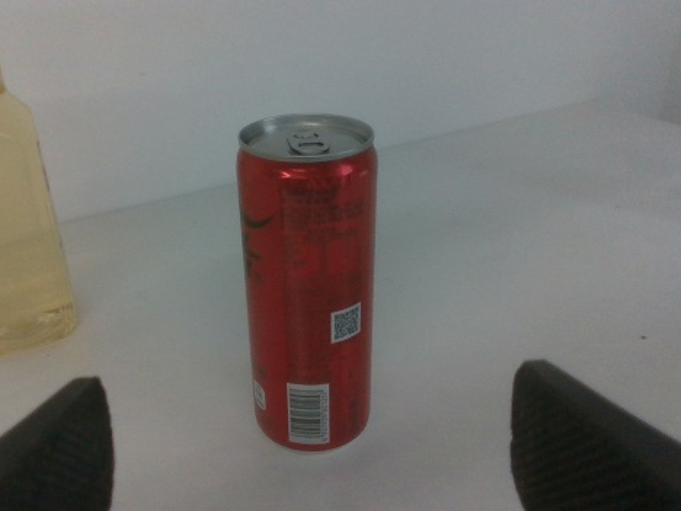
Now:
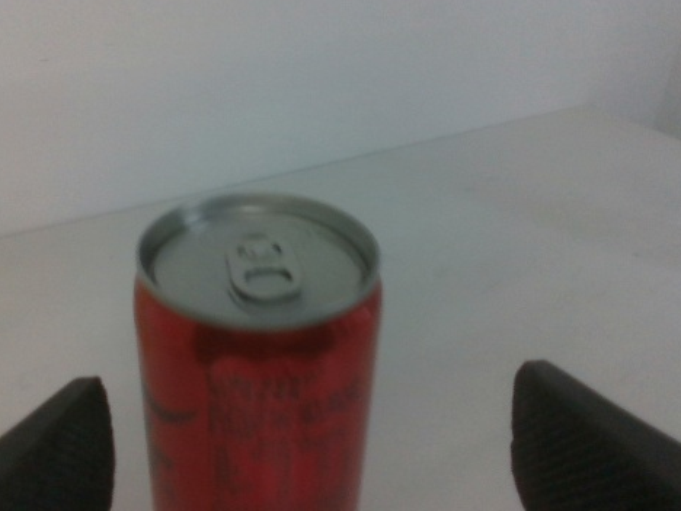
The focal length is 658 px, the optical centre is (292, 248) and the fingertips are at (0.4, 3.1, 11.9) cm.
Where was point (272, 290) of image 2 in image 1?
[312, 149]
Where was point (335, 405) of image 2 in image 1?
[350, 214]
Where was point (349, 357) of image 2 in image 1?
[357, 184]
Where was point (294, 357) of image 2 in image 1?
[325, 178]
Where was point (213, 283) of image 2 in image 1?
[280, 149]
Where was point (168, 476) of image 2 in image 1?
[257, 265]
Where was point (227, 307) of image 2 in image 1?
[288, 155]
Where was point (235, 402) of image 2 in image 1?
[294, 207]
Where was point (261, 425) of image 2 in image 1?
[309, 221]
